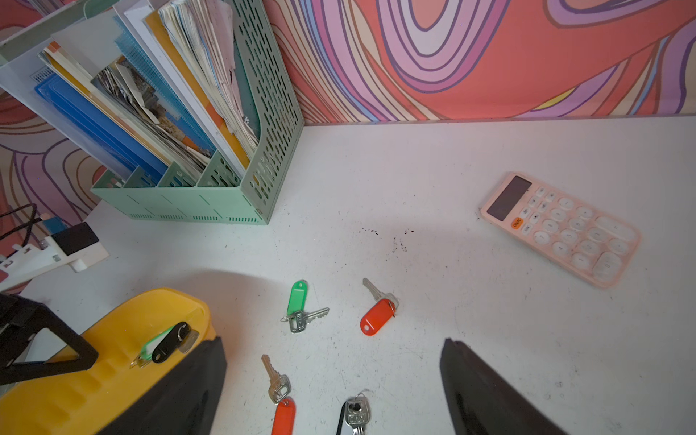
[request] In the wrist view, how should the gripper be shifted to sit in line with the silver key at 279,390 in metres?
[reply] left 0.066 m / down 0.202 m
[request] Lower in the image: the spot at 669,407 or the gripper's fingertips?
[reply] the spot at 669,407
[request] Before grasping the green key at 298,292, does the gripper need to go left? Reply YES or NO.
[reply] YES
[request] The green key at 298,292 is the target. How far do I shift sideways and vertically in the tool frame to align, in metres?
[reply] left 0.054 m / down 0.148 m
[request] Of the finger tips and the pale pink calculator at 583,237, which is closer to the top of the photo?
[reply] the pale pink calculator at 583,237
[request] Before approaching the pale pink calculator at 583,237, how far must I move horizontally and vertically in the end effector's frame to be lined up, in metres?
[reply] right 0.284 m / down 0.058 m
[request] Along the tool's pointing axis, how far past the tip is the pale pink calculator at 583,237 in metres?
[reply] 0.181 m
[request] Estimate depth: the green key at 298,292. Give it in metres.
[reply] 0.336 m
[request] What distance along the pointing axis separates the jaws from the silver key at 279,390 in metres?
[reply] 0.104 m
